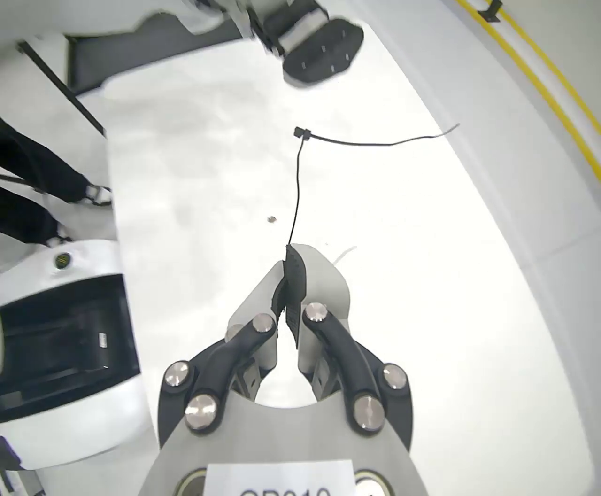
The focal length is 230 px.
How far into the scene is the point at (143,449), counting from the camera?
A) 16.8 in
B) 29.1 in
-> B) 29.1 in
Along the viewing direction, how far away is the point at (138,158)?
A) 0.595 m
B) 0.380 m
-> B) 0.380 m
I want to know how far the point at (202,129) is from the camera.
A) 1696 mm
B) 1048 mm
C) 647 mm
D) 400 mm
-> D) 400 mm
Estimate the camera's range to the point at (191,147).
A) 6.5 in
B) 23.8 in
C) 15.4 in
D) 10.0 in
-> C) 15.4 in
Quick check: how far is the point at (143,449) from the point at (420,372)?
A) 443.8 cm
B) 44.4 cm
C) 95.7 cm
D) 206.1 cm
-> C) 95.7 cm
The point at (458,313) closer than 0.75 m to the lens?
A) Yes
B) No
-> A) Yes
